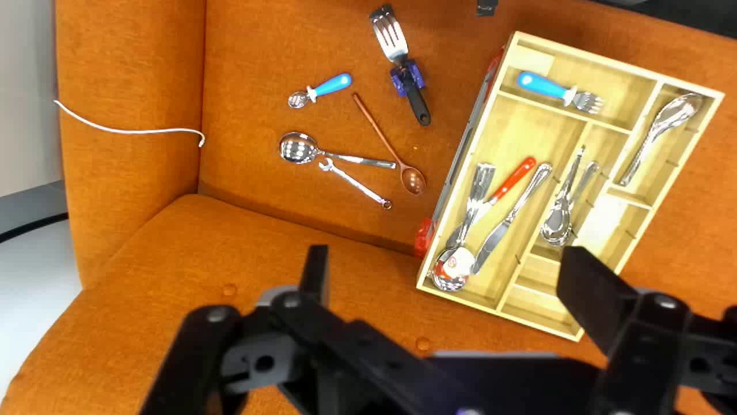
| camera-to-silver spoon at (x=304, y=150) distance (inches) | 33.6 |
| the wooden tray at (x=530, y=135) distance from viewpoint (inches) | 26.7 |
| the blue-handled spoon at (x=330, y=85) camera distance (inches) | 30.8 |
| range the silver spoon at (x=304, y=150) to the round-bowled utensil at (x=448, y=284) (inches) | 15.1 |
| distance camera to point (x=114, y=379) (inches) | 23.8 |
| the wrench at (x=357, y=185) to the wooden tray at (x=530, y=135) dist (inches) | 13.7 |
